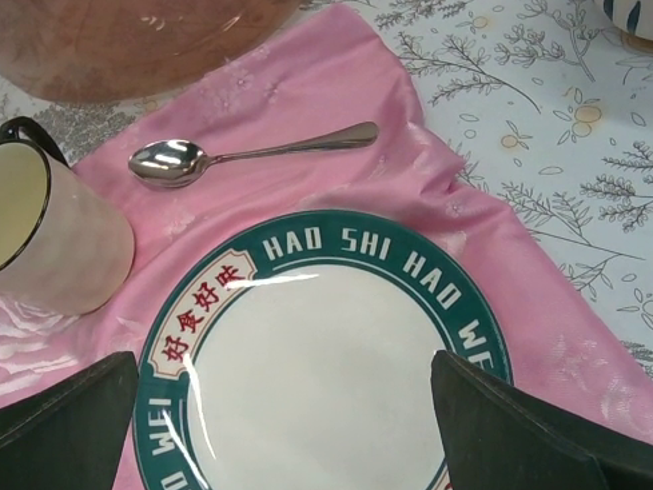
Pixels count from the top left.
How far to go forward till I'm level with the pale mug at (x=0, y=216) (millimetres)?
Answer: 157 millimetres more.
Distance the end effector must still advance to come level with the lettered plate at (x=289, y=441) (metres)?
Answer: Still 0.038 metres.
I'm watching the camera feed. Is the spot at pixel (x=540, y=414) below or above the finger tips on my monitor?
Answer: In the 2D image, the spot at pixel (x=540, y=414) is below the finger tips.
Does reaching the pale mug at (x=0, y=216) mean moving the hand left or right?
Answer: My answer: left.
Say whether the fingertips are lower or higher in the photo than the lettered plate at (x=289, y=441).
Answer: In the photo, the fingertips appear higher than the lettered plate at (x=289, y=441).
